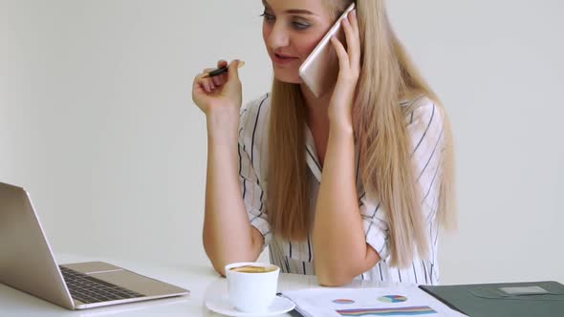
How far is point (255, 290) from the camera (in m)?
1.830
